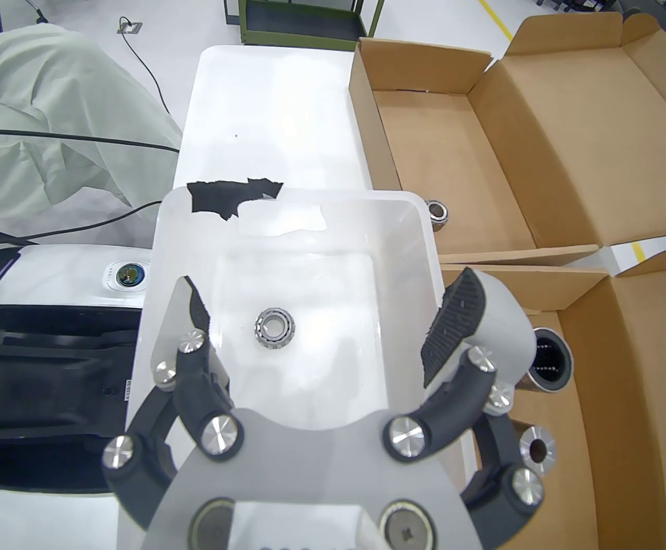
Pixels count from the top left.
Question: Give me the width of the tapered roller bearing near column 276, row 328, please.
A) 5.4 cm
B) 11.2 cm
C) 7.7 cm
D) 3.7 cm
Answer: D)

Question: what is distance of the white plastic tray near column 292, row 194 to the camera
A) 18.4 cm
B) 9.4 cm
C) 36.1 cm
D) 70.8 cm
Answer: A)

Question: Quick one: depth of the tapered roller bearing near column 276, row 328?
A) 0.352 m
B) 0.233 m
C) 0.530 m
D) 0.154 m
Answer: B)

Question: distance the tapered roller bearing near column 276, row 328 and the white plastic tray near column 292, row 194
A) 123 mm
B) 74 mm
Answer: A)

